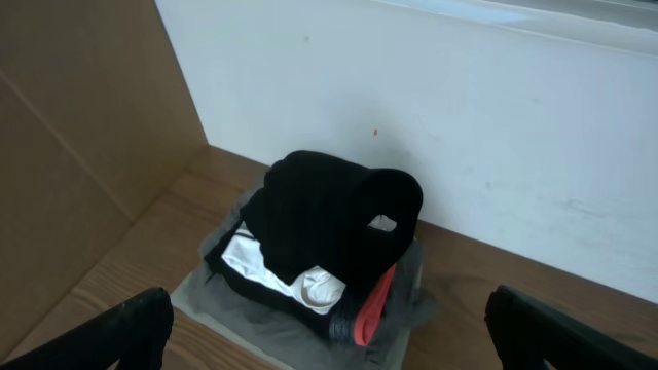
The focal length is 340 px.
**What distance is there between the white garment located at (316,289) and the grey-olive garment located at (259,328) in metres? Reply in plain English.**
Approximately 0.090 m.

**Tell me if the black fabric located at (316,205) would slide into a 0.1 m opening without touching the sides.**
No

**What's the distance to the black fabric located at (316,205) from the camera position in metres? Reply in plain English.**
Close to 0.449 m.

